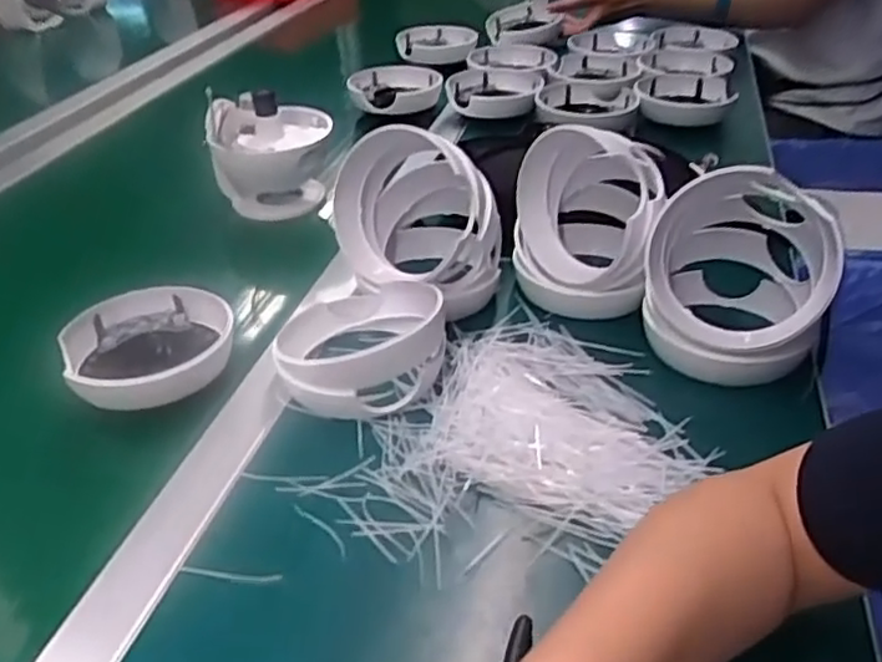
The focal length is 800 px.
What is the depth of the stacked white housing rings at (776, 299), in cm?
54.6
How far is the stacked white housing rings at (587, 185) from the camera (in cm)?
62.0
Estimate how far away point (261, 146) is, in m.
0.737
